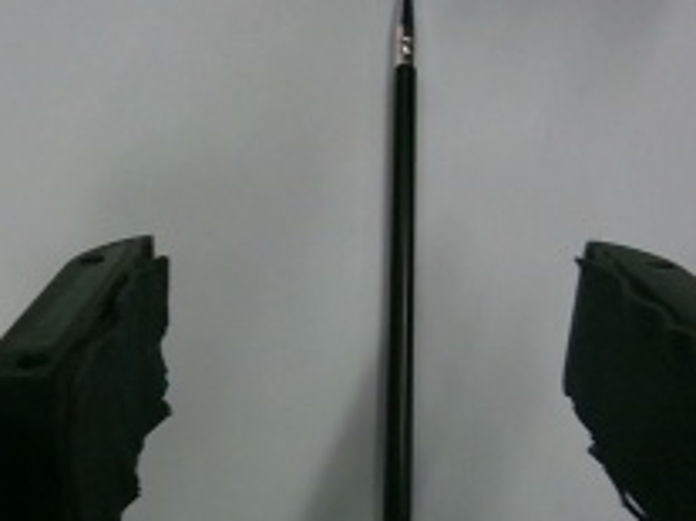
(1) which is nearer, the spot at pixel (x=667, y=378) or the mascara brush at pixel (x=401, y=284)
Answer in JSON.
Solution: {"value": "spot at pixel (x=667, y=378)"}
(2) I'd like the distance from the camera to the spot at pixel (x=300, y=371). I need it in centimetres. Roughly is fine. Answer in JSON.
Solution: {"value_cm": 17}
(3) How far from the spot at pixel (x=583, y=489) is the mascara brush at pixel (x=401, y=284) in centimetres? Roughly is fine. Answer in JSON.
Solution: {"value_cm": 6}
